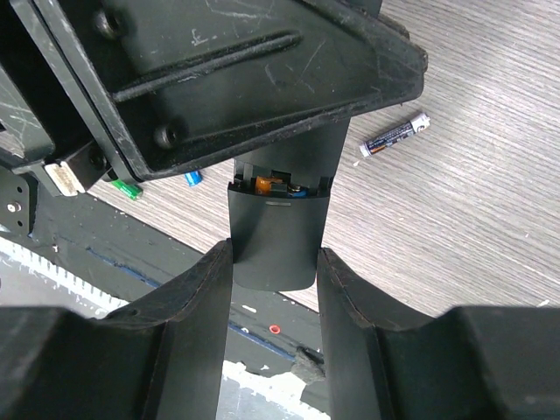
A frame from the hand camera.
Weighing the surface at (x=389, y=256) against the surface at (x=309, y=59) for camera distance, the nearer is the surface at (x=309, y=59).
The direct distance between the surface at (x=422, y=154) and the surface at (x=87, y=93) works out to 19 cm.
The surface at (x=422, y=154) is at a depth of 21 cm.
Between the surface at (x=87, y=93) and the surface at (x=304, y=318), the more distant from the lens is the surface at (x=304, y=318).
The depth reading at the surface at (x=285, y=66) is 9 cm.
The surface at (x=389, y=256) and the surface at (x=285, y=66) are 19 cm apart.
